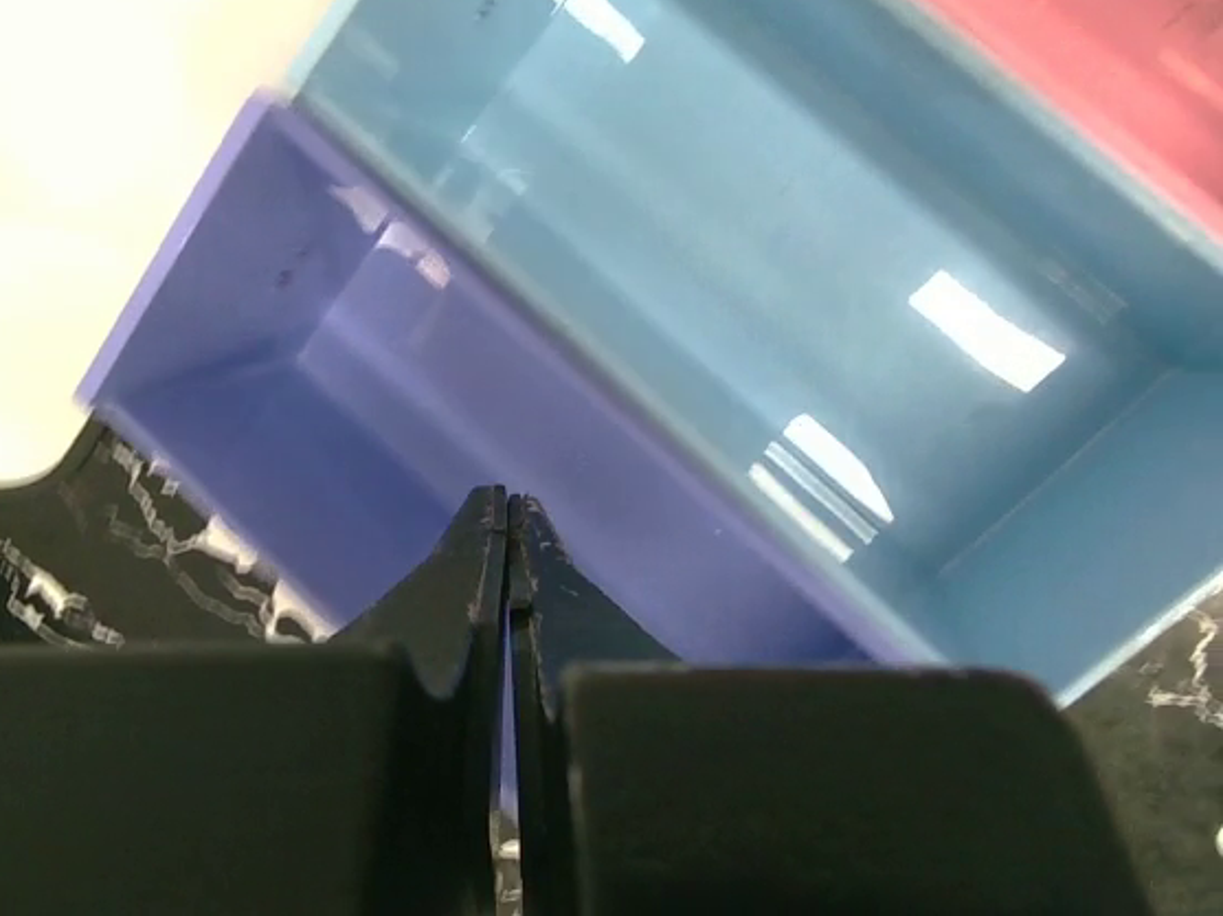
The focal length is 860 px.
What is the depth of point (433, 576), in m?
0.101
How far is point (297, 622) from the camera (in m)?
0.253
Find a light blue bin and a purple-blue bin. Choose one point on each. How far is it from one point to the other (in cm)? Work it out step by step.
Light blue bin: pixel (879, 345), depth ≈ 19.6 cm
Purple-blue bin: pixel (308, 356), depth ≈ 23.7 cm
Gap across the image ≈ 14.1 cm
Depth gap = 23.7 - 19.6 = 4.1 cm
Straight-line distance = sqrt(gap across the image^2 + depth gap^2) = sqrt(14.1^2 + 4.1^2) = 14.7 cm
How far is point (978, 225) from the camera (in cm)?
18.8
